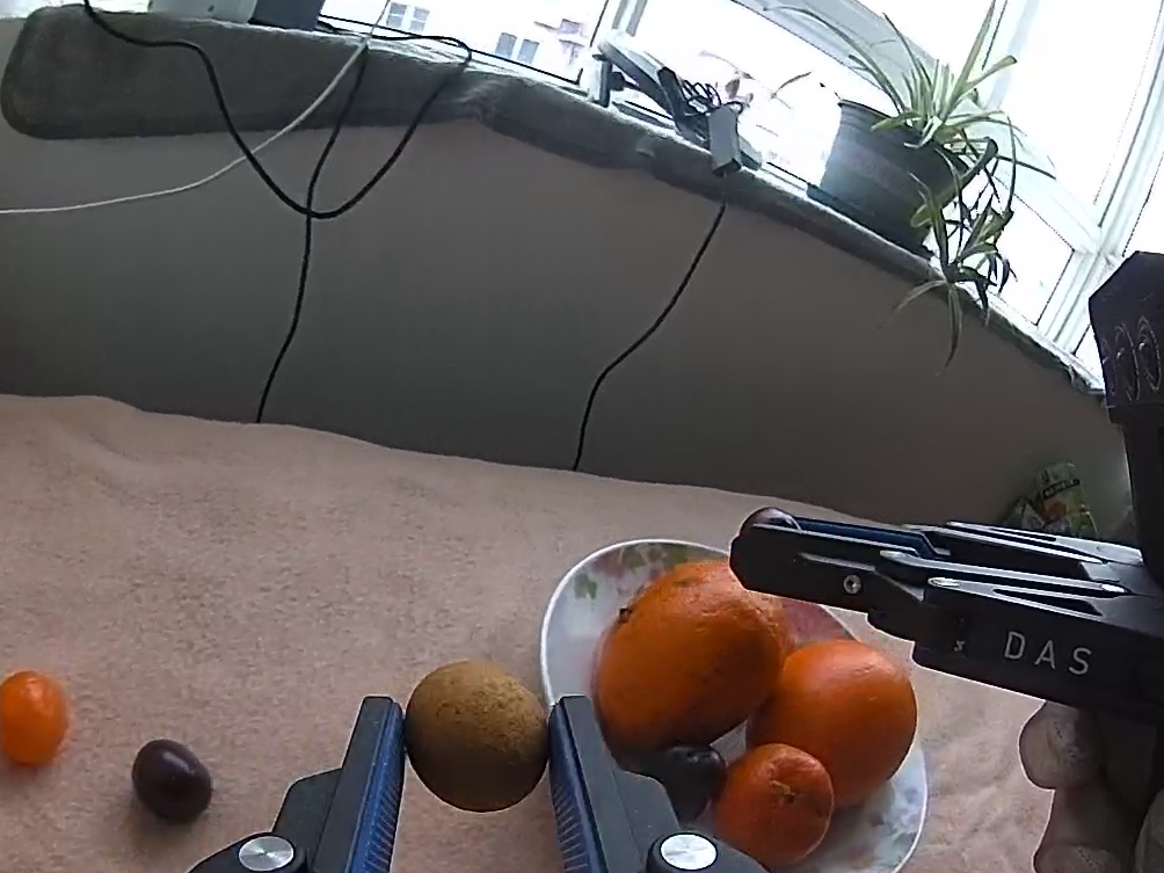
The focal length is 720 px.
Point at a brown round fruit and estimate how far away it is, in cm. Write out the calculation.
Position in the image: (474, 718)
Endpoints: (476, 661), (476, 810)
Apparent size = 810 - 661 = 149 px
Real size: about 2.6 cm
Depth = focal length * real size / apparent size = 720 * 2.6 / 149 = 12.6 cm
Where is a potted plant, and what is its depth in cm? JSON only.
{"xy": [931, 168], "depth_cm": 45.7}
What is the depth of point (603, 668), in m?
0.245
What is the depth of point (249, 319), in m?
0.443
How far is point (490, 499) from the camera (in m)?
0.360
